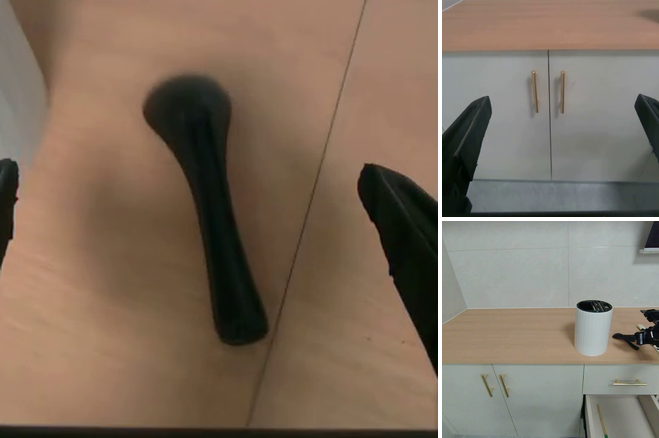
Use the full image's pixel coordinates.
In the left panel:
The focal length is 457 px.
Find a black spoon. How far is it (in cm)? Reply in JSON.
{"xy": [209, 229], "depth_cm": 19.9}
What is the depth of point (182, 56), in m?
0.26
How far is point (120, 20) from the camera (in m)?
0.28
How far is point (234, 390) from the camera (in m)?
0.17
